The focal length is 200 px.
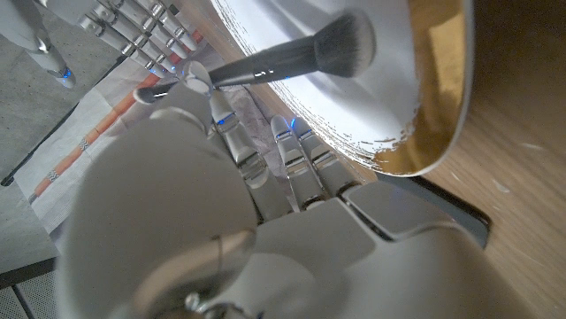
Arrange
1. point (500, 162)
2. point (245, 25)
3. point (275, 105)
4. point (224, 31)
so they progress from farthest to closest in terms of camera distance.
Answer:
point (275, 105), point (224, 31), point (245, 25), point (500, 162)

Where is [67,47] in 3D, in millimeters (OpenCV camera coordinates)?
(-643, -326, 605)

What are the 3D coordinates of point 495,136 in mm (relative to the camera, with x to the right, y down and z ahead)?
(91, -10, 83)

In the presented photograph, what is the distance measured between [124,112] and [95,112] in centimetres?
10.7

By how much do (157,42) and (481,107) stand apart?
0.347 m

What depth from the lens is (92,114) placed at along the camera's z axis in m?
0.690

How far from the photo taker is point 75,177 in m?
0.685

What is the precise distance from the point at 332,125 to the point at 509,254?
15.3 centimetres

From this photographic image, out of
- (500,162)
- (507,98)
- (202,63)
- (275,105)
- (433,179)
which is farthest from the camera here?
(202,63)

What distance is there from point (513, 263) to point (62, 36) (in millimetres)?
999

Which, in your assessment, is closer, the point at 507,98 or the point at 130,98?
the point at 507,98

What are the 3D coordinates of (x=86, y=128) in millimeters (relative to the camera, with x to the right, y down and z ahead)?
(-671, -115, 691)

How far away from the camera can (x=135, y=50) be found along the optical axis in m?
0.273

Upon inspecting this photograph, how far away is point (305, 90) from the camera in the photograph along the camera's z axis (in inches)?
8.27

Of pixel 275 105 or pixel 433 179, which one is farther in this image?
pixel 275 105

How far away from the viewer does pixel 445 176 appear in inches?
5.18

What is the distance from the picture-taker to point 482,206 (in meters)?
0.122

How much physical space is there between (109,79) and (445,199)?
37.21 inches

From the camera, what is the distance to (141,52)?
28.1 centimetres

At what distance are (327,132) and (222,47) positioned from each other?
421mm

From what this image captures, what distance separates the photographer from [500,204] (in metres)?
0.109

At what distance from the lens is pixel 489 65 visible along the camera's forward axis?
0.066m
